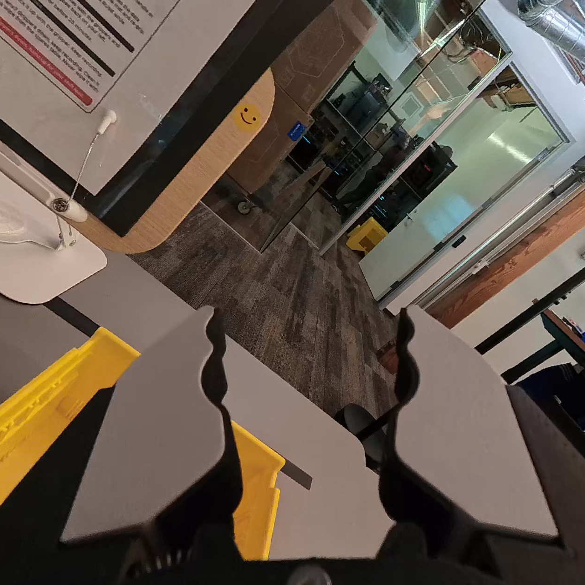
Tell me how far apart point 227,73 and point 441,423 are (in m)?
0.373

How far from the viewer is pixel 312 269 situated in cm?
360.2

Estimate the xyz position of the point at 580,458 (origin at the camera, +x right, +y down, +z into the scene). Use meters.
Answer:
(0.056, 0.032, 0.066)

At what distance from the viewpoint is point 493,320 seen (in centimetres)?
477.5

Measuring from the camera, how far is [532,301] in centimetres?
466.2

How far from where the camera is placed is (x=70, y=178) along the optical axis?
1.172 ft

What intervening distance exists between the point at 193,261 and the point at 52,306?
5.852ft

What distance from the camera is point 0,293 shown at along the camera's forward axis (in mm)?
409

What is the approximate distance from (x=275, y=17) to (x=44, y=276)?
36.7cm

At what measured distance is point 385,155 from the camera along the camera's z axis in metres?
4.812

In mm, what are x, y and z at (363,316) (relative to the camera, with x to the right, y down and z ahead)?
(732, 264, 3706)

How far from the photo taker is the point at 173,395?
88 mm

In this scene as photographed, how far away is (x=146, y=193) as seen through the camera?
1.213 feet

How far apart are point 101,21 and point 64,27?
0.030 m

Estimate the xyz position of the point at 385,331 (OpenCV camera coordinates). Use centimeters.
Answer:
(99.5, 43.6, 385.0)

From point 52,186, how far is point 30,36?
0.118 metres

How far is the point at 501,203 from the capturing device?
3.754 m
